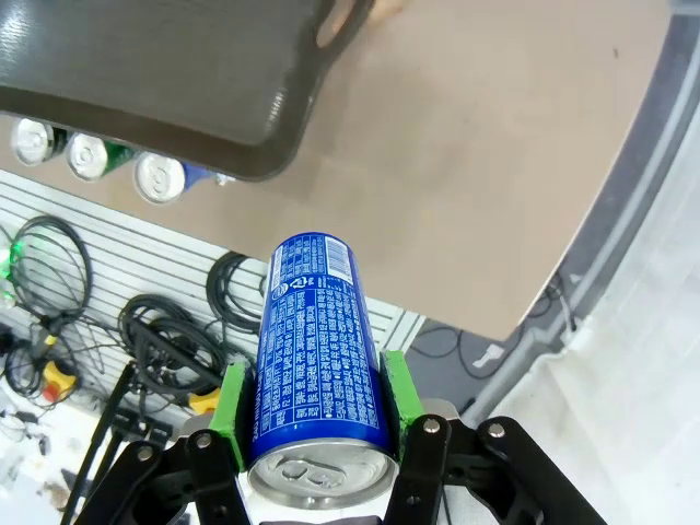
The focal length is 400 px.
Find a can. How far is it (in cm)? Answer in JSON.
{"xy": [319, 447], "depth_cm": 10.3}
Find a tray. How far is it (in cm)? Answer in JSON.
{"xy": [208, 82], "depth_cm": 25.5}
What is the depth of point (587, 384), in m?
1.402
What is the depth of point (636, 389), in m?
1.149
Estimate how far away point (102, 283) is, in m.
0.684
